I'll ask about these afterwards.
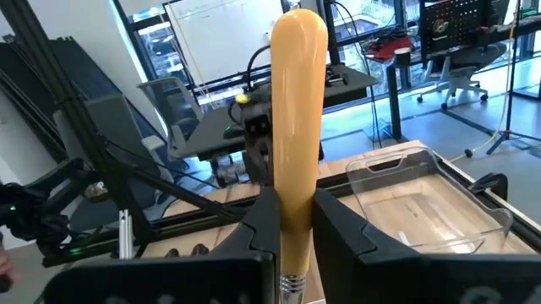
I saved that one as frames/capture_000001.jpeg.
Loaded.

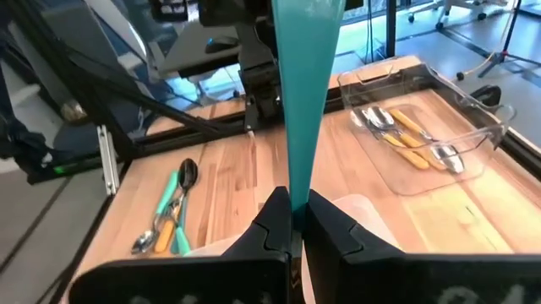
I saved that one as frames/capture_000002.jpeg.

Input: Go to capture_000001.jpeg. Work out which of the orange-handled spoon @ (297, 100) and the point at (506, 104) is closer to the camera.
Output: The orange-handled spoon @ (297, 100).
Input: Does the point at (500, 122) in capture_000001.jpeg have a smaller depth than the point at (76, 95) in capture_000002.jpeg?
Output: No.
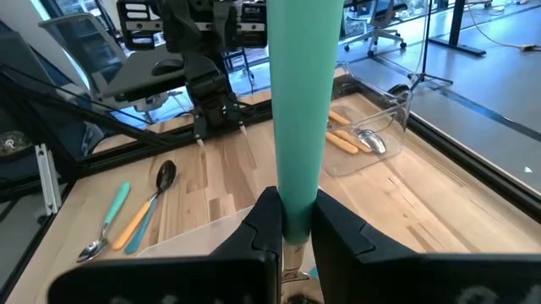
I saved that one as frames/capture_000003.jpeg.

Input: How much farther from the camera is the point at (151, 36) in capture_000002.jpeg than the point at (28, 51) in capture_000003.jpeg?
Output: 0.51 m.
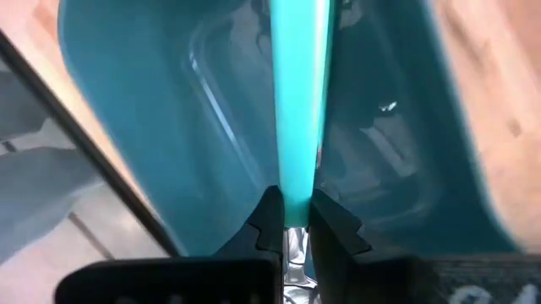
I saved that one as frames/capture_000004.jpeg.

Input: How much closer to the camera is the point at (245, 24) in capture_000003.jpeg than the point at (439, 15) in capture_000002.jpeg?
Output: 2.60 m.
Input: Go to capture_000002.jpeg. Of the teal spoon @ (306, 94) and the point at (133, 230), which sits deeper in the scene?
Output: The point at (133, 230).
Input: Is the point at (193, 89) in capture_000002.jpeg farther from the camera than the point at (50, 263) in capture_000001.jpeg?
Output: Yes.
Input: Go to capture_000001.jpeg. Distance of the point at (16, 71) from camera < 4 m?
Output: Yes.
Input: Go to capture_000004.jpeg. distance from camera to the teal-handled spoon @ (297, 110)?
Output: 0.08 m.
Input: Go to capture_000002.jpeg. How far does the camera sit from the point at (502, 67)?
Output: 2.08 m.
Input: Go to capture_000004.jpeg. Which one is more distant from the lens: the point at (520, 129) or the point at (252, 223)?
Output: The point at (520, 129).
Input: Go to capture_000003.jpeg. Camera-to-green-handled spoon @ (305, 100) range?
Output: 0.07 m.
